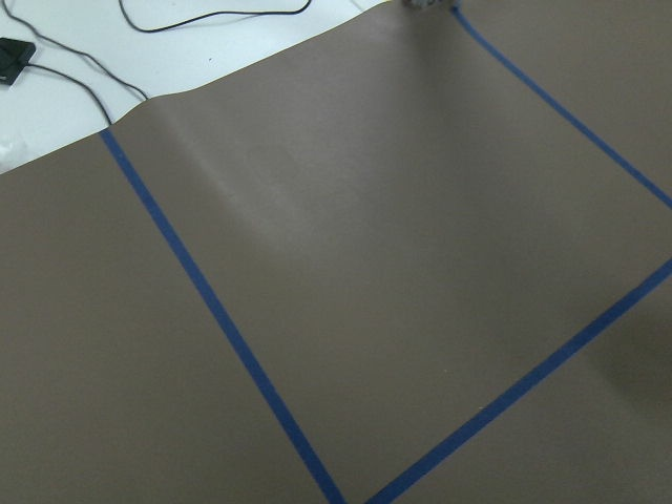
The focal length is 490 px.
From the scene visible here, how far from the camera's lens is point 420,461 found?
346 mm

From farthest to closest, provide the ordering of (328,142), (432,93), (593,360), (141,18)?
(141,18)
(432,93)
(328,142)
(593,360)

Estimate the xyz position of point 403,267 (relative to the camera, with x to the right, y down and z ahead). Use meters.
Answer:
(0.057, 0.011, 0.410)

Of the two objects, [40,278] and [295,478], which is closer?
[295,478]

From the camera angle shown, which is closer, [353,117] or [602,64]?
[353,117]

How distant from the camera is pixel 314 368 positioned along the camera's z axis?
37.1 cm

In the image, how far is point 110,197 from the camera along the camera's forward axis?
425mm

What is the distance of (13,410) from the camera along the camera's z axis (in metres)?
0.35

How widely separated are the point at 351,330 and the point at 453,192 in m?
0.16

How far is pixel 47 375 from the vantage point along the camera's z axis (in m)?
0.36

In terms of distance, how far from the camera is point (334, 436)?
350 mm

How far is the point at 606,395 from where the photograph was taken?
371mm

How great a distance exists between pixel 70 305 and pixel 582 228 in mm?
435

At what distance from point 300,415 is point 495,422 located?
143mm

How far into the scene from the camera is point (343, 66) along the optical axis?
506 mm

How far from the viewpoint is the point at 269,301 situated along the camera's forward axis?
0.39 m

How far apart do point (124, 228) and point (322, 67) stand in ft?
0.84

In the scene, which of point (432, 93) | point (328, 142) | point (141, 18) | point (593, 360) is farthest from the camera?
point (141, 18)

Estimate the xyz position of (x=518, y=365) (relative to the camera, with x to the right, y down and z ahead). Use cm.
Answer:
(14.1, 8.7, 37.8)

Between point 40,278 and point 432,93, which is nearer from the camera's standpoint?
point 40,278

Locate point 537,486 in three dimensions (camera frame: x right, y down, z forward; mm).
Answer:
(141, 164, 342)

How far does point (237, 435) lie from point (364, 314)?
13.1 cm

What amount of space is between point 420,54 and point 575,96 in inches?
6.56
